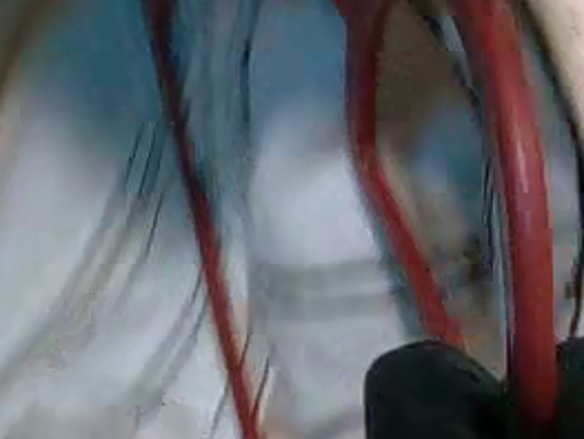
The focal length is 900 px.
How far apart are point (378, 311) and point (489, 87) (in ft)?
0.244

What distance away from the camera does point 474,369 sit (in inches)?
3.08

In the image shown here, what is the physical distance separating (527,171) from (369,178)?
0.070m

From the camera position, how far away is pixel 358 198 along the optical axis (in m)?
0.157

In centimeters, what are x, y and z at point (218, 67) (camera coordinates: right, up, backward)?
(-1.5, 3.1, -19.7)

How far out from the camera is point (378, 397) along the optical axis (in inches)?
3.10

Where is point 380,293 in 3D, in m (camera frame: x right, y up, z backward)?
(0.015, -0.013, -0.153)

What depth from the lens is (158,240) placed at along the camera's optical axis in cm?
22.0

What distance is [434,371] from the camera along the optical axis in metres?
0.078

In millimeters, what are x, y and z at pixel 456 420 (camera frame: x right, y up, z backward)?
(13, -16, -71)

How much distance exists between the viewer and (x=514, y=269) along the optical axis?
81 millimetres

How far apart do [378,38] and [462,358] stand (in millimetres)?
71

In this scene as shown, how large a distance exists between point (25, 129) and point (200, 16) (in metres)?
0.067

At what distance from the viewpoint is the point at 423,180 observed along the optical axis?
14.3 centimetres

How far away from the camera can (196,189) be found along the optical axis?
21.4 centimetres

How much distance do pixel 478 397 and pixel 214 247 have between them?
0.450ft

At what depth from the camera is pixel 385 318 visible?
15.2cm
